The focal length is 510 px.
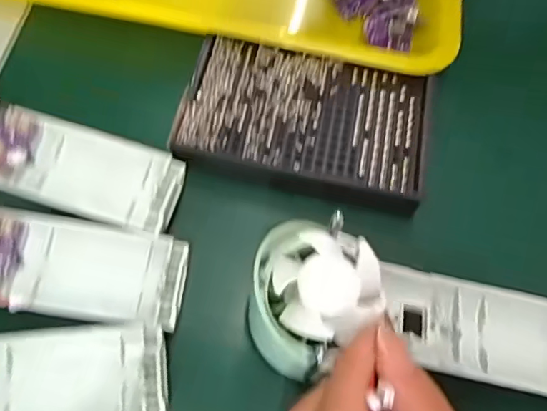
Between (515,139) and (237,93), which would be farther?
(515,139)

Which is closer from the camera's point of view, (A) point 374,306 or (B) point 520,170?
(A) point 374,306

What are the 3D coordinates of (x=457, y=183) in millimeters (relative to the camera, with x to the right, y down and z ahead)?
(125, -15, 356)

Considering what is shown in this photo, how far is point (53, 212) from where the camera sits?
0.791ft

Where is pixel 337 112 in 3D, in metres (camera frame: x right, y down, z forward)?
(0.037, -0.054, 0.295)

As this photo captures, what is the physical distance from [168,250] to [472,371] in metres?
0.145

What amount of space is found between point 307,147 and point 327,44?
6.4 centimetres

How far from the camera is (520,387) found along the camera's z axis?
22.6 centimetres

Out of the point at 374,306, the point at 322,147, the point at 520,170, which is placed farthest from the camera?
the point at 520,170

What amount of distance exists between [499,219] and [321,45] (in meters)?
0.167

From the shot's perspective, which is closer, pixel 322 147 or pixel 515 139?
pixel 322 147

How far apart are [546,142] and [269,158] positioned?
191 mm

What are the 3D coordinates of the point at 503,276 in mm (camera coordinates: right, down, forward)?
(147, 45, 337)

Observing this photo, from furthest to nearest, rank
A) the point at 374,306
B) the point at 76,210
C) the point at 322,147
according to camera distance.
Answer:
the point at 322,147
the point at 76,210
the point at 374,306

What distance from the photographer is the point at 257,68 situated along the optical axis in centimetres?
29.8

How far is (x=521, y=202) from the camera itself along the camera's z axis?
0.344 meters

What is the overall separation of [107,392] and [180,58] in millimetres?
242

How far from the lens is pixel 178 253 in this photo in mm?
247

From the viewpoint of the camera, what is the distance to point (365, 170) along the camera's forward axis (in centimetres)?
28.3

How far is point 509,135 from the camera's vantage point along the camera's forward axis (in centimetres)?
34.8

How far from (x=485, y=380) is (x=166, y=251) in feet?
0.498

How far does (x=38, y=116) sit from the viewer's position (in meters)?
0.257

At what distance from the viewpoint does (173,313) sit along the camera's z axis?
0.236m
